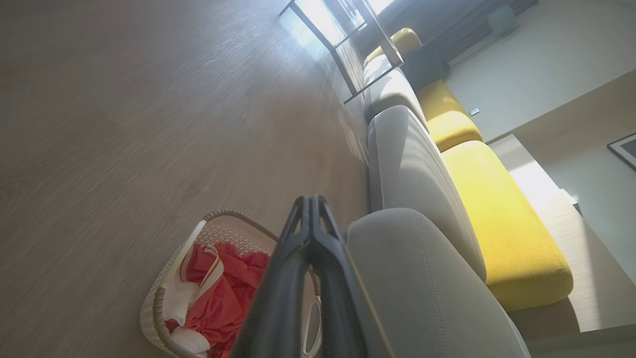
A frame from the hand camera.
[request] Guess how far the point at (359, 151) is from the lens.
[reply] 1.51 m
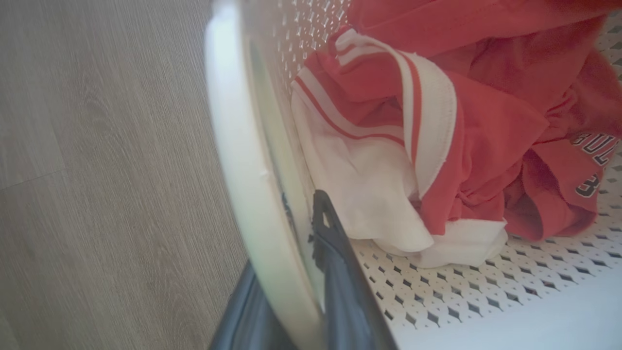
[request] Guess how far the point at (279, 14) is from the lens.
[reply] 0.12 m
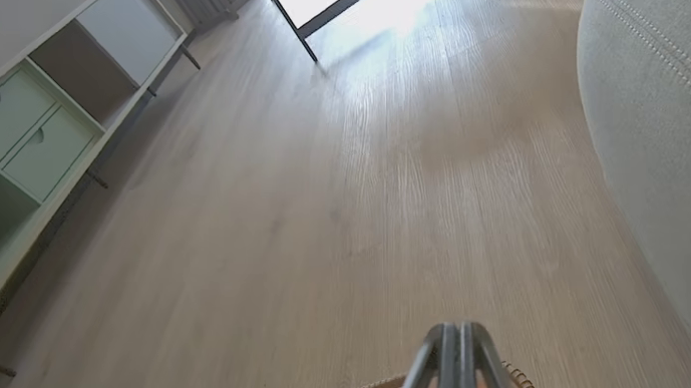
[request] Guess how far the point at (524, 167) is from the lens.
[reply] 0.80 m
